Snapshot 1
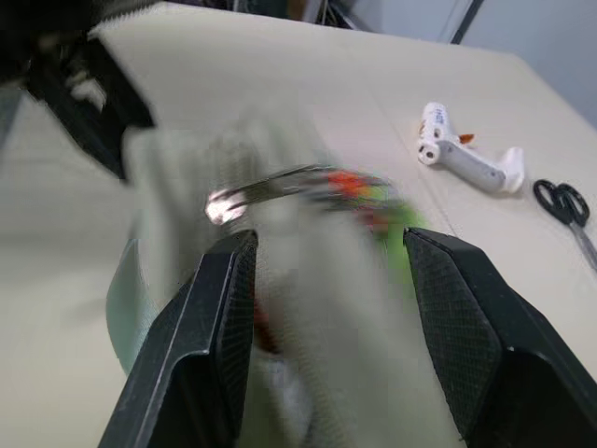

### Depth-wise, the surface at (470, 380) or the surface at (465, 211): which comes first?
the surface at (470, 380)

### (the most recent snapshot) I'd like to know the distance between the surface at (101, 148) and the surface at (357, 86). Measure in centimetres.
42.7 centimeters

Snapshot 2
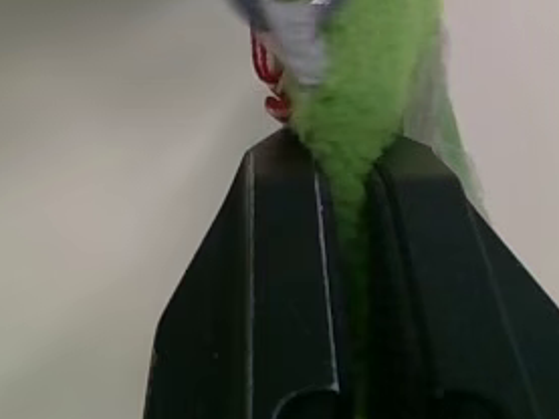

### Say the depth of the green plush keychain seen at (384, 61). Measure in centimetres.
8.2 centimeters

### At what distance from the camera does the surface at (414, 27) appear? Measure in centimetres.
8.4 centimeters

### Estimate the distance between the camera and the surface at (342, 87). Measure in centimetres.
8.0 centimeters

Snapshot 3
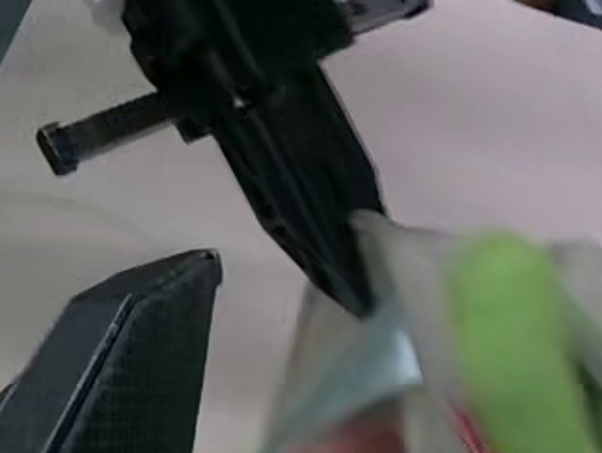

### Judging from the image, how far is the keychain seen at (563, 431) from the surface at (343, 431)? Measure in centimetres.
7.3 centimeters

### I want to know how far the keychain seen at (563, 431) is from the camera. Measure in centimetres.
13.1 centimeters

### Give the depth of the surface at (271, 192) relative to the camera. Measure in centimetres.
20.6 centimeters

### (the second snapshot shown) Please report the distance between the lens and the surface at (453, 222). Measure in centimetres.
7.2 centimeters

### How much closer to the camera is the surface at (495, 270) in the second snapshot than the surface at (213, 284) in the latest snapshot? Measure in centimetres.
3.2 centimeters

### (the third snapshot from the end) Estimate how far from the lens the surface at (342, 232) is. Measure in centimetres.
11.6 centimeters

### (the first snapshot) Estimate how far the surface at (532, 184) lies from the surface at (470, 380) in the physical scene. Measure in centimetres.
45.6 centimeters

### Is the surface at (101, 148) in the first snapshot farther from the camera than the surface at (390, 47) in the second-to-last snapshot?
yes

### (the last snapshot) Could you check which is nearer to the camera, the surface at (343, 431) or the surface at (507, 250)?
the surface at (507, 250)

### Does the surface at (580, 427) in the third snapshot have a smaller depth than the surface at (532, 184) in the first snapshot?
yes

